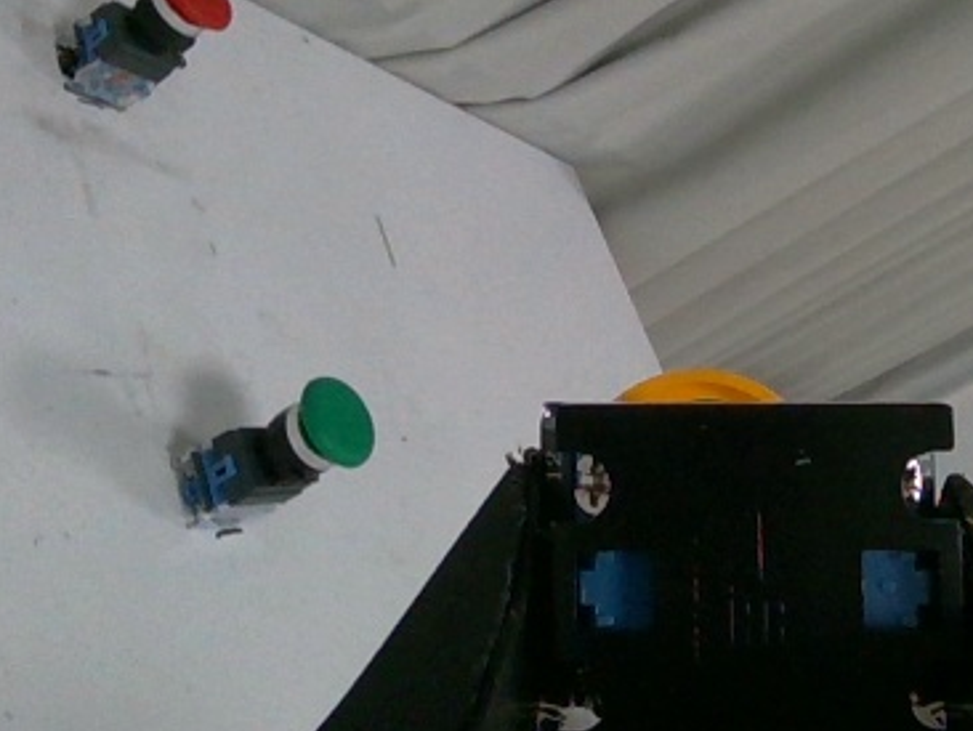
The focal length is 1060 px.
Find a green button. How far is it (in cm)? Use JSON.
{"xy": [336, 418], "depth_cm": 40.8}
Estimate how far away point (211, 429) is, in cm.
45.3
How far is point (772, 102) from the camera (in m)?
1.006
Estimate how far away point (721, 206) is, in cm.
107.3
